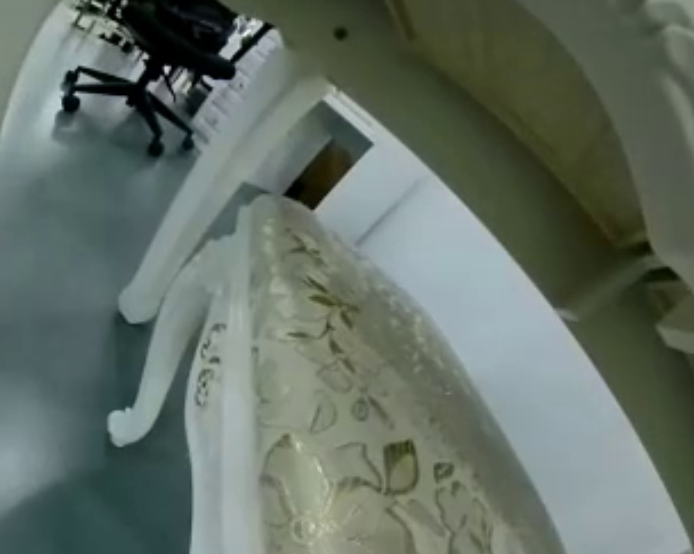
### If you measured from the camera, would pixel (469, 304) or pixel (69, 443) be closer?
pixel (69, 443)

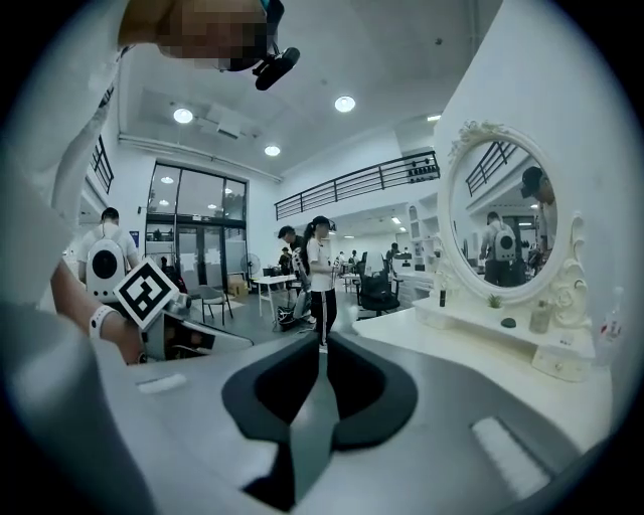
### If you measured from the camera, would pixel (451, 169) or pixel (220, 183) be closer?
pixel (451, 169)

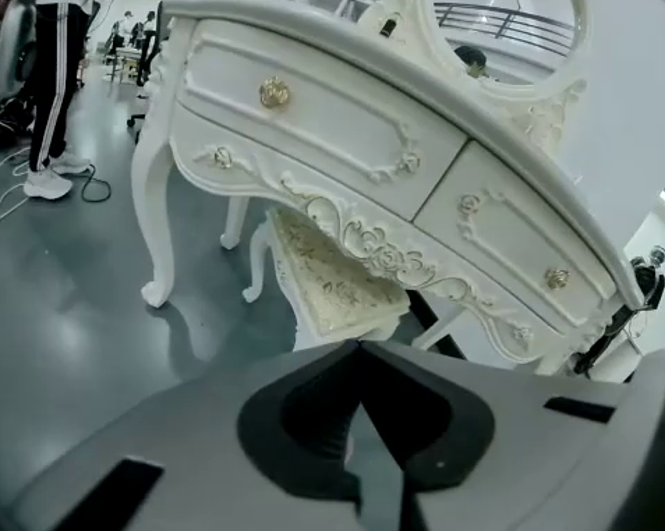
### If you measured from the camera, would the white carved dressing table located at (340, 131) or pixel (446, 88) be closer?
pixel (446, 88)

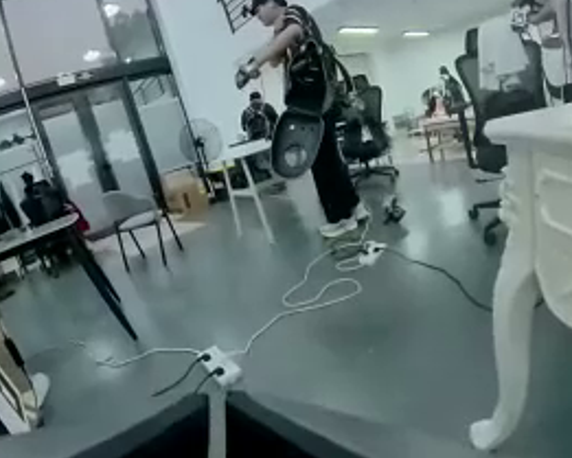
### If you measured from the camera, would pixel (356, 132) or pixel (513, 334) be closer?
pixel (513, 334)

